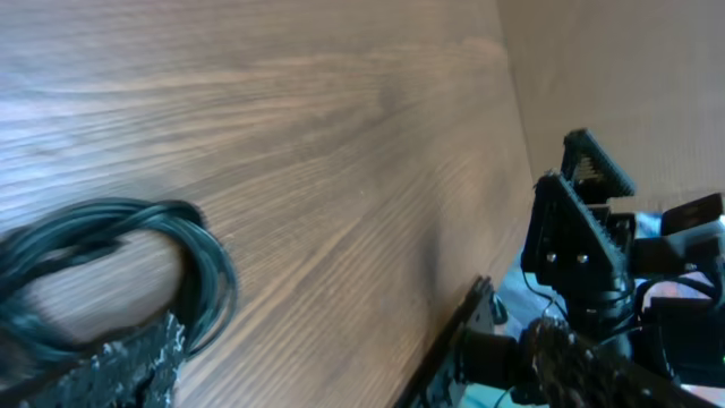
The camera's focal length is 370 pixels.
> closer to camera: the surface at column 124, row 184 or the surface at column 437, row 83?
surface at column 124, row 184
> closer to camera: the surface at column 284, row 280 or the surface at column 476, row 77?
surface at column 284, row 280
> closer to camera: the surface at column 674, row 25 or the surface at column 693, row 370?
surface at column 693, row 370
